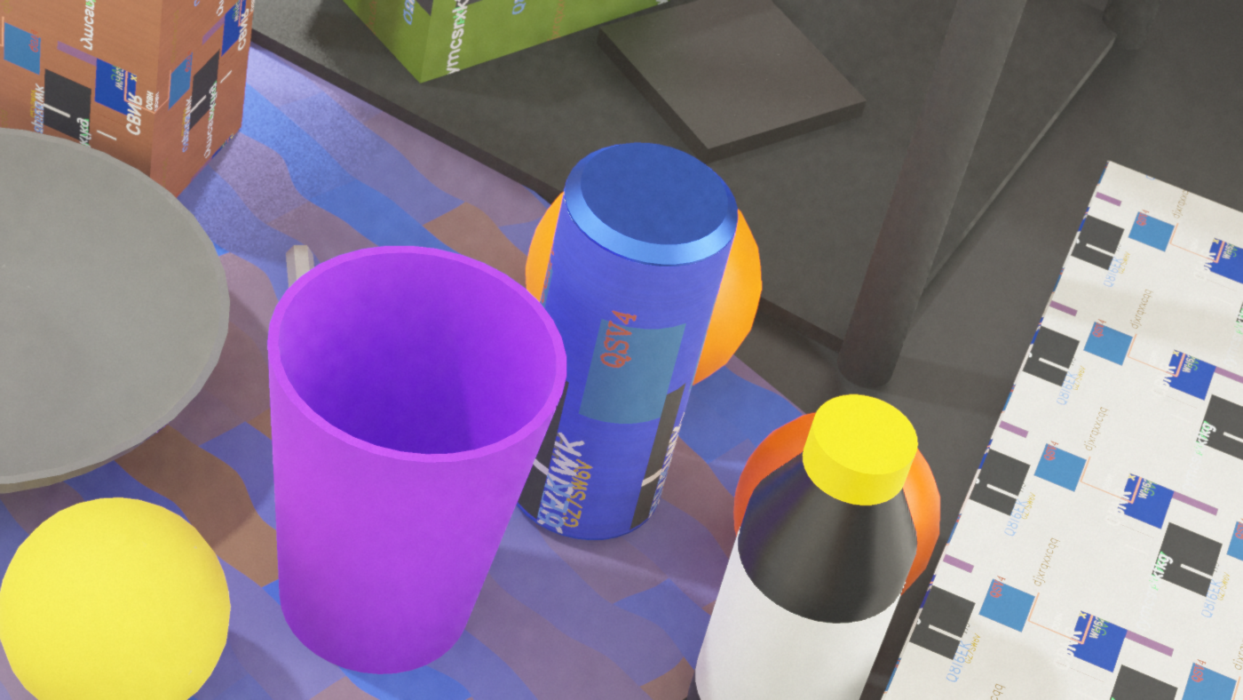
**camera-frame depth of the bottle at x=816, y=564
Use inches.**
Around 29.6 inches.

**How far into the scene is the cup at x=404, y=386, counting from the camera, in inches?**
Around 32.4 inches.

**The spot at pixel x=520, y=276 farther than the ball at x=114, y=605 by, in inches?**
Around 8.3 inches.

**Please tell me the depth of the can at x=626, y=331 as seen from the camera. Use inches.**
Around 31.5 inches.

